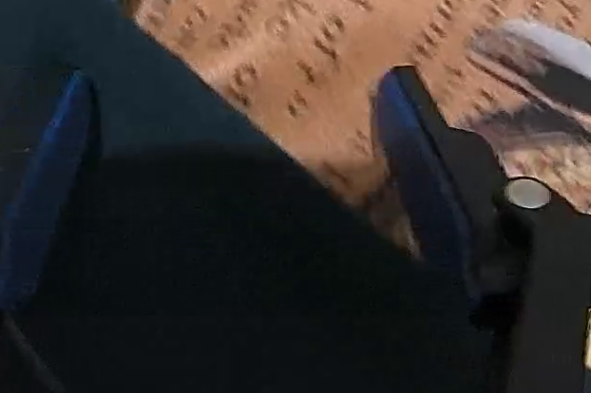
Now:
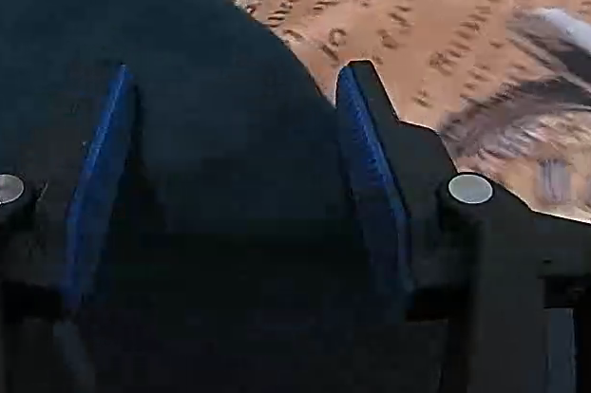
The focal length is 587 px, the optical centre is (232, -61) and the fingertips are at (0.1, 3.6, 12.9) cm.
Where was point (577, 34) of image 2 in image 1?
[557, 49]
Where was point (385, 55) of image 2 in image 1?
[312, 95]
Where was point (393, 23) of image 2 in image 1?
[320, 54]
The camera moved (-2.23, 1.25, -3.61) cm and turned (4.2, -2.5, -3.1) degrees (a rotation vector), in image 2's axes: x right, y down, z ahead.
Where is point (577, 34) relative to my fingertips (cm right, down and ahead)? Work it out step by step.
In image 1: (557, 49)
Lens distortion: noticeable, but triangulation still works here
Without the rotation = (557, 49) rotated by (-4.2, 2.5, 3.1) degrees = (590, 117)
Disparity in y = 117 - 34 = 83 px
Pixels from centre = 117 - (-61) = 178 px
Depth = (focal length * move down - pixels from centre * move ahead) / disparity = (587 * 1.25 - 178 * (-3.61)) / 83 = (733.75 - (-642.58)) / 83 = 1376.33 / 83 = 16.6 cm
Right of the camera: about 11.3 cm
Down from the camera: about 3.1 cm
Offset = (right, down, depth) - fingertips = (11.3, 3.1, 16.6) - (0.1, 3.6, 12.9) = (11.2, -0.5, 3.7) cm
Between the fingers? no
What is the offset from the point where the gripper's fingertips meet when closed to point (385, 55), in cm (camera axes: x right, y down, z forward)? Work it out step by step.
In image 1: (312, 95)
Lens distortion: small
Without the rotation = (312, 95) rotated by (-4.2, 2.5, 3.1) degrees = (330, 148)
Disparity in y = 148 - 55 = 93 px
Pixels from centre = 148 - (-61) = 209 px
Depth = (focal length * move down - pixels from centre * move ahead) / disparity = (587 * 1.25 - 209 * (-3.61)) / 93 = (733.75 - (-754.49)) / 93 = 1488.24 / 93 = 16.0 cm
Right of the camera: about 4.3 cm
Down from the camera: about 3.3 cm
Offset = (right, down, depth) - fingertips = (4.3, 3.3, 16.0) - (0.1, 3.6, 12.9) = (4.2, -0.3, 3.1) cm
Between the fingers? no
